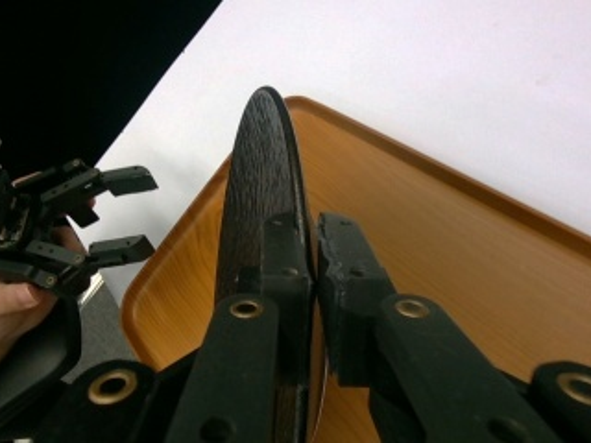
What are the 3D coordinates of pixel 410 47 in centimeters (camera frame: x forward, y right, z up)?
(33.5, 9.4, 14.4)

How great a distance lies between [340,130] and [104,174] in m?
0.194

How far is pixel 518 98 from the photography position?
27.8cm

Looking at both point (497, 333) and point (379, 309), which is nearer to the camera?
point (379, 309)

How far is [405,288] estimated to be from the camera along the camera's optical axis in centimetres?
26.2

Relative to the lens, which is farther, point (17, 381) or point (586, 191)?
point (17, 381)

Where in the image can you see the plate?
[259, 185]

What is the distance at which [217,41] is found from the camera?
46.5cm

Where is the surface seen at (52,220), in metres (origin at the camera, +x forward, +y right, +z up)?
(0.310, -0.195, 0.001)

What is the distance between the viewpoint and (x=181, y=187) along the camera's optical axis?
405 millimetres

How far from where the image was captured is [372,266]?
0.084 m

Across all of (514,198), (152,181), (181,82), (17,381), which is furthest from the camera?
(181,82)

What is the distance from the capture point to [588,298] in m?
0.217

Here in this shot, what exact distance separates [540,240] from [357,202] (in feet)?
0.384

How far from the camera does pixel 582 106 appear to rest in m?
0.257

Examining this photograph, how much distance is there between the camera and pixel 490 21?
308 millimetres

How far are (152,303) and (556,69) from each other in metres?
0.364

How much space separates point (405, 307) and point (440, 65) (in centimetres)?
29.2
